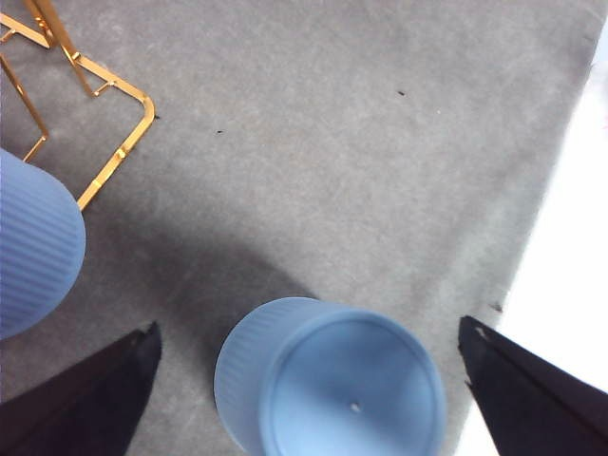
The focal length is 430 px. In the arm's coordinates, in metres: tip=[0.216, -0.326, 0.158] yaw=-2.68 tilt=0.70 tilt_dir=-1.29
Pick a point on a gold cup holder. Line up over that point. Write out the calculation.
Gold cup holder: at (121, 154)
Where the gripper would land: (313, 333)
Offset right in the picture ≈ -0.097 m
Offset up in the picture ≈ 0.114 m
Picture right, in the arm's axes = (cos(yaw), sin(yaw)) = (cos(-2.68), sin(-2.68)) = (-0.895, -0.445)
Picture up, in the arm's axes = (-sin(yaw), cos(yaw)) = (0.445, -0.895)
Move = offset right × picture right + offset up × picture up = -0.097 × (-0.895, -0.445) + 0.114 × (0.445, -0.895) = (0.138, -0.059) m
Target = tip + move = (0.216, -0.326) + (0.138, -0.059) = (0.354, -0.385) m
Distance to move = √(0.138² + (-0.059)²) = 0.150 m
Already lined up (within 0.02 m)? 0.150 ≥ 0.02, so no
